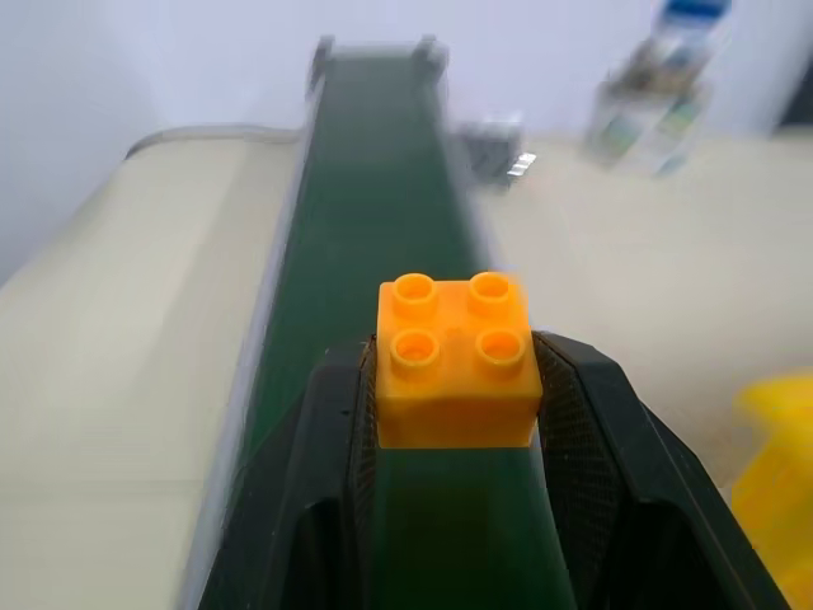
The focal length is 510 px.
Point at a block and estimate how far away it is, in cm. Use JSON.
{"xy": [459, 384], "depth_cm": 8.9}
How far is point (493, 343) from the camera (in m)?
0.093
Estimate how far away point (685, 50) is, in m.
0.396
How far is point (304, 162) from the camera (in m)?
0.290
